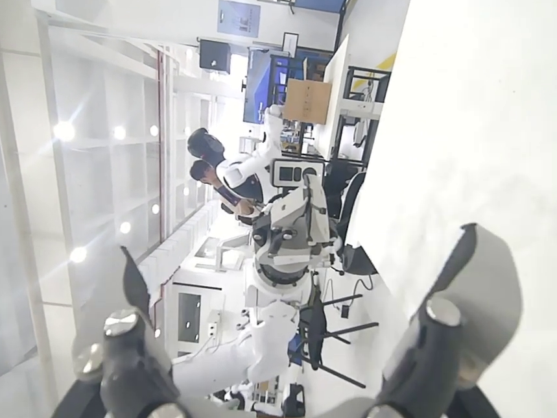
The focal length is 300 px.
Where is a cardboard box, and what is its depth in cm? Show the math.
Location: (306, 99)
Opposite edges: (303, 121), (309, 80)
Apparent span = √((309 − 303)² + (121 − 80)²) = 41 px
Actual span ≈ 22.6 cm
Distance = focal length × actual span / apparent span = 300 × 22.6 / 41 = 165.4 cm
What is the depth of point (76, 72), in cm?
361.7
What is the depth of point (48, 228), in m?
3.33
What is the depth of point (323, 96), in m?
1.68
